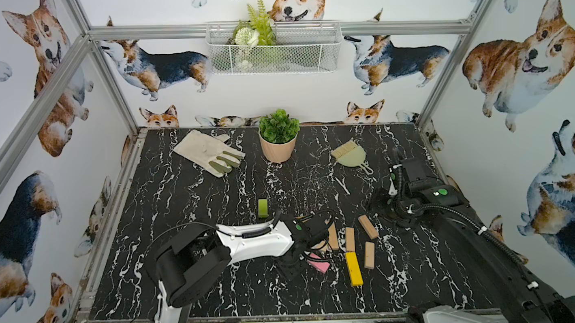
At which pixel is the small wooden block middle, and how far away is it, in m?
(349, 232), 0.935 m
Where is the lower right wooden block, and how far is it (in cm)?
(370, 247), 90.8 cm
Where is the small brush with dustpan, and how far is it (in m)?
(350, 154), 1.142 m
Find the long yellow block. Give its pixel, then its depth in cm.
(355, 276), 85.2 cm
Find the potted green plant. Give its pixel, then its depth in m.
(278, 132), 1.036 m
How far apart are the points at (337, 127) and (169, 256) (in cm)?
91.9
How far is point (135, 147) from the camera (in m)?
1.209
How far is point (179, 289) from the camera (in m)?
0.471
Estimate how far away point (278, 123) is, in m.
1.046
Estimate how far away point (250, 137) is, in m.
1.212
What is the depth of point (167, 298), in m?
0.495
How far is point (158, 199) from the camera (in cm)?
103.2
